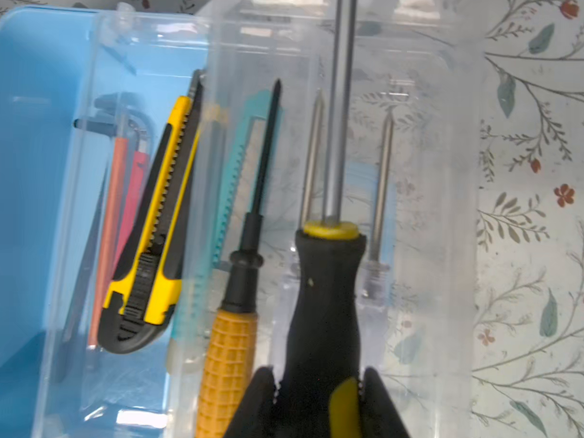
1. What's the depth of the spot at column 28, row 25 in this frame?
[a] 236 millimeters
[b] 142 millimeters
[a]
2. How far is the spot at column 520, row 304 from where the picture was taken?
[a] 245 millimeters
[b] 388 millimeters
[a]
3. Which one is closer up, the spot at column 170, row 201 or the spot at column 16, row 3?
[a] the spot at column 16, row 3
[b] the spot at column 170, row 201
[b]
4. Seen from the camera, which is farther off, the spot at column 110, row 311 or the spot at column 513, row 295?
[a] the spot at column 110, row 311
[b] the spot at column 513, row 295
[b]
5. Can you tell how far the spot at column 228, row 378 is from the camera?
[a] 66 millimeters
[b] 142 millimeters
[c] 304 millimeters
[b]
